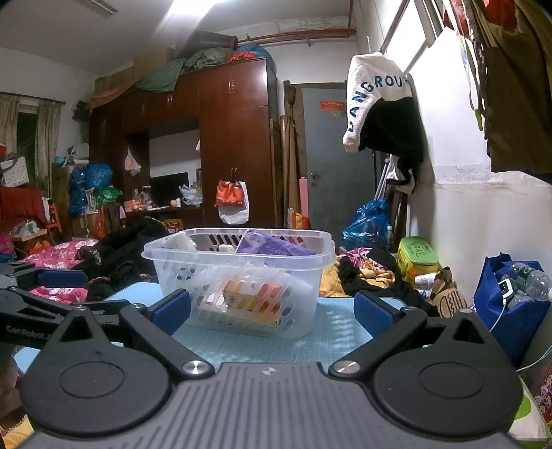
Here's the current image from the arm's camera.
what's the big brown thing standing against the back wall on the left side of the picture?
a tall wooden wardrobe
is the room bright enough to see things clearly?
yes, the room is well lit and most things are easy to make out.
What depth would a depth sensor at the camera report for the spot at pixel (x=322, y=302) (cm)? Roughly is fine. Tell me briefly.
Close to 46 centimetres.
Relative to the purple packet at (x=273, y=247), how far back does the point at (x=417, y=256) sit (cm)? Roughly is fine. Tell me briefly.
It's 68 centimetres deeper.
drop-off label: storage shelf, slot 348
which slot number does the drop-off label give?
the label says slot 348.
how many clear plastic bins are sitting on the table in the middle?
there are two, one stacked on the other.
